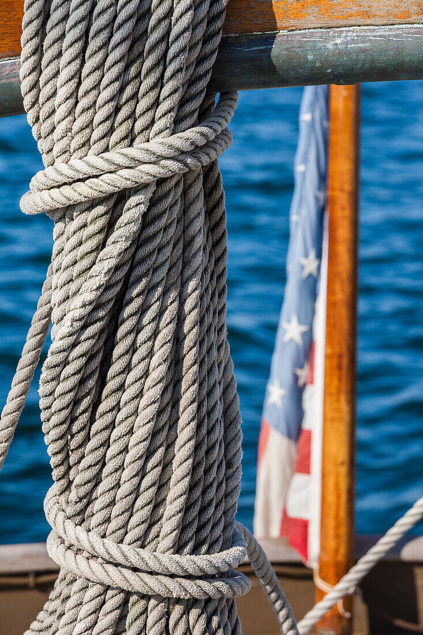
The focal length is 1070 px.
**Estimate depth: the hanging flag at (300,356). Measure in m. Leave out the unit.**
1.84

